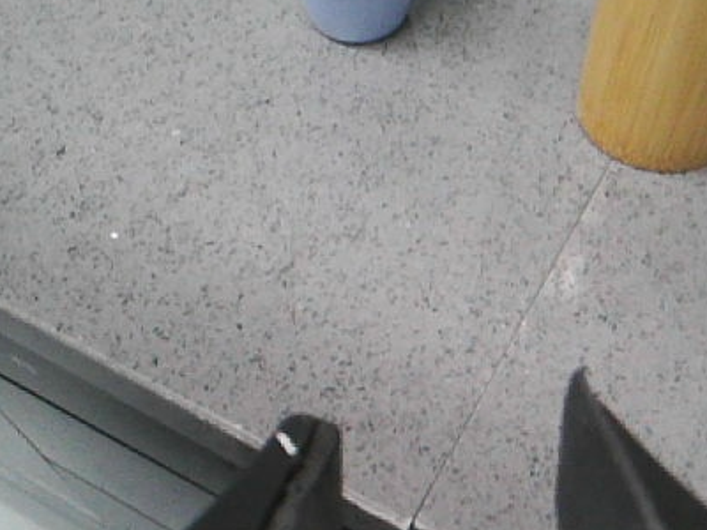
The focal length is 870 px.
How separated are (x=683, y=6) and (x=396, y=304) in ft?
0.540

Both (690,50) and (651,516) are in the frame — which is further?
(690,50)

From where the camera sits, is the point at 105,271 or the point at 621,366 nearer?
the point at 621,366

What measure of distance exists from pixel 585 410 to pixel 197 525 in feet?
0.167

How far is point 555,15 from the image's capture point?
465mm

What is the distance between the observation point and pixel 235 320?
0.368 meters

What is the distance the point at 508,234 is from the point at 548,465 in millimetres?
108

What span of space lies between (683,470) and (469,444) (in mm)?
80

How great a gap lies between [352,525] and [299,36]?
0.842 feet

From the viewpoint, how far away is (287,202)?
402 millimetres

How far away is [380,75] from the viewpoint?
1.460 ft

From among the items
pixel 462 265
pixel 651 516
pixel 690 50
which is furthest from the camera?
pixel 462 265

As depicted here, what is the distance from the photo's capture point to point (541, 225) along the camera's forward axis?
1.269ft

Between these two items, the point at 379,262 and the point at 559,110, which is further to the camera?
the point at 559,110

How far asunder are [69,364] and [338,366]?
0.117m

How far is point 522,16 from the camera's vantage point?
1.527 ft

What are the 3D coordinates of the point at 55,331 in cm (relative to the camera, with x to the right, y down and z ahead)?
(-12.0, 2.7, 37.0)

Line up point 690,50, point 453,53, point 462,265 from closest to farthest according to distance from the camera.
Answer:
point 690,50 < point 462,265 < point 453,53

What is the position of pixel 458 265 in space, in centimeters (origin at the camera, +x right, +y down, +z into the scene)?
(4.6, 0.0, 37.7)

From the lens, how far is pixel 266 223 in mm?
396

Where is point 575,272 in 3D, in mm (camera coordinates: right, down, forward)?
(96, 4, 371)

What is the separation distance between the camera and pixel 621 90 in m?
0.374

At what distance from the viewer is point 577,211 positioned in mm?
390
